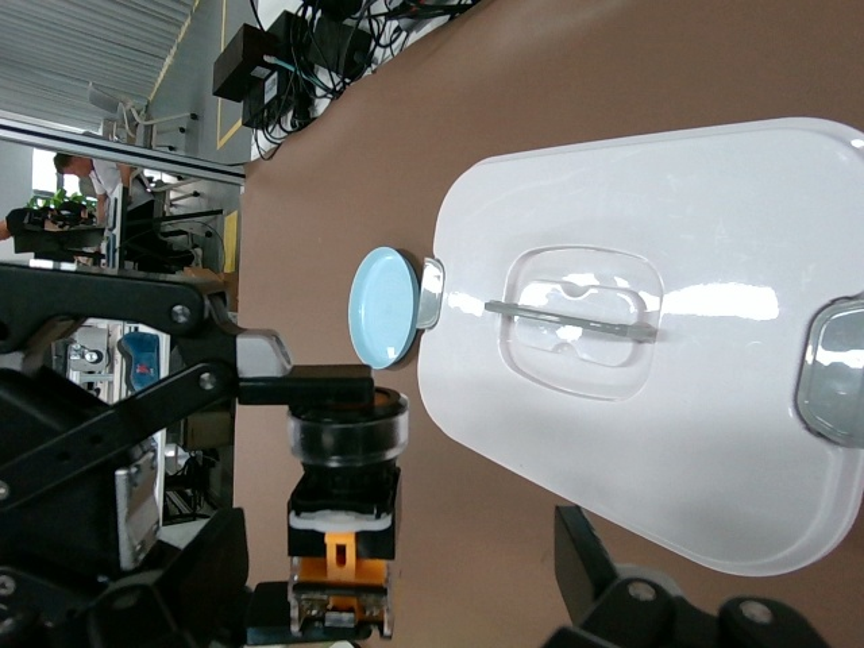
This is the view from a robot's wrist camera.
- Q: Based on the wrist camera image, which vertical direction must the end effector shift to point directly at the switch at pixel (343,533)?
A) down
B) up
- A) down
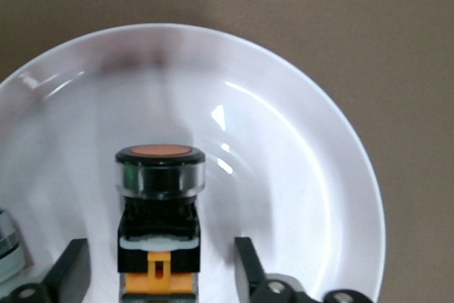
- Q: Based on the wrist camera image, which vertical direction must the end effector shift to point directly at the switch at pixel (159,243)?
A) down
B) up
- B) up
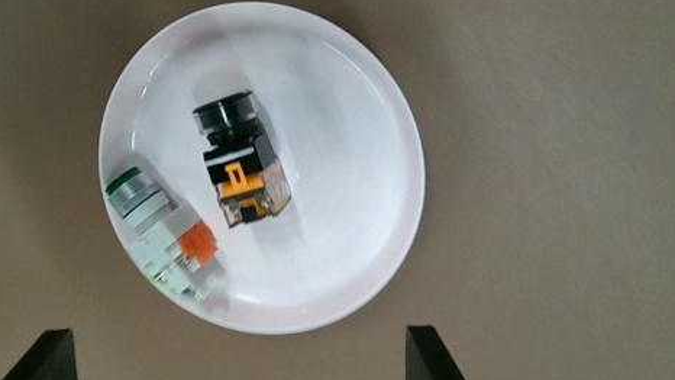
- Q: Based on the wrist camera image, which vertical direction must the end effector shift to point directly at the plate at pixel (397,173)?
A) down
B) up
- B) up
